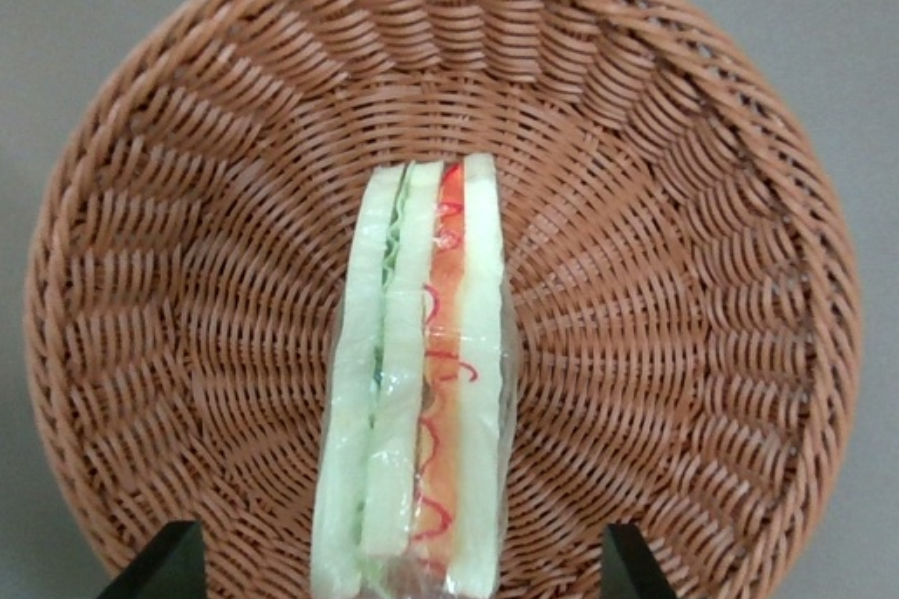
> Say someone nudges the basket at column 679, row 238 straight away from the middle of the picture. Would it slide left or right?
right
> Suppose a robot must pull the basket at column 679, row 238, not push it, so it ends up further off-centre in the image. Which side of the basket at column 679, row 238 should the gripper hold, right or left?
right
